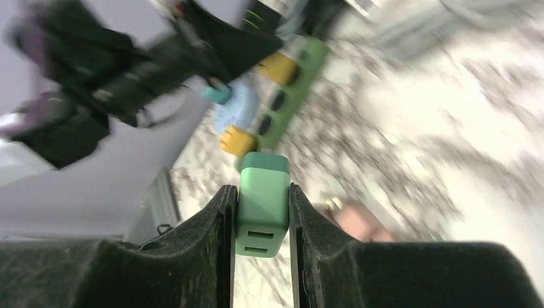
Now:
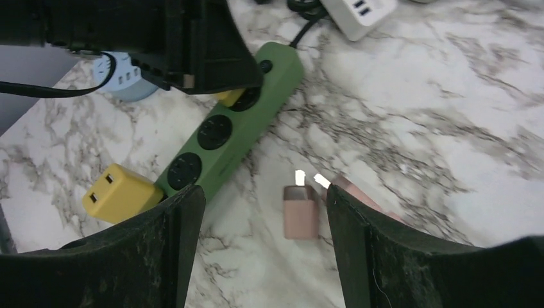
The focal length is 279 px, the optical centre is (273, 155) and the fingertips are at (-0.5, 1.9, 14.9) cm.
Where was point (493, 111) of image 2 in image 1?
[497, 135]
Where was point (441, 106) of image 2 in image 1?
[446, 131]
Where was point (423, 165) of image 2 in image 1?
[425, 187]
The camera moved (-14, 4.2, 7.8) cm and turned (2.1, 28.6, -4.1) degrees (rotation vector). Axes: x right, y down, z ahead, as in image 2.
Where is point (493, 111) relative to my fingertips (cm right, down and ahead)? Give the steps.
Match in image 1: (497, 135)
Lens distortion: small
With the camera's turn undone = (497, 135) rotated by (-2.1, -28.6, 4.1) degrees = (323, 157)
Parallax in x = 323 − 493 = -170 px
Pixels from centre = 323 − 273 = 50 px
Depth = (focal length × move right − pixels from centre × move ahead) / parallax = (279 × (-14) − 50 × 7.8) / (-170) = (-3906 − 390) / (-170) = -4296 / (-170) = 25.3 cm
Right of the camera ≈ 20.3 cm
Down from the camera ≈ -4.1 cm
Offset = (right, down, depth) − fingertips = (20.3, -4.1, 25.3) − (-0.5, 1.9, 14.9) = (20.8, -6.0, 10.4) cm
Between the fingers? no
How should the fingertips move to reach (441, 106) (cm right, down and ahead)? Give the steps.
Match in image 1: (446, 131)
Lens distortion: small
With the camera's turn undone = (446, 131) rotated by (-2.1, -28.6, 4.1) degrees = (289, 150)
Parallax in x = 289 − 441 = -152 px
Pixels from centre = 289 − 273 = 16 px
Depth = (focal length × move right − pixels from centre × move ahead) / parallax = (279 × (-14) − 16 × 7.8) / (-152) = (-3906 − 124.8) / (-152) = -4030.8 / (-152) = 26.5 cm
Right of the camera ≈ 16.1 cm
Down from the camera ≈ -4.8 cm
Offset = (right, down, depth) − fingertips = (16.1, -4.8, 26.5) − (-0.5, 1.9, 14.9) = (16.6, -6.7, 11.6) cm
Between the fingers? no
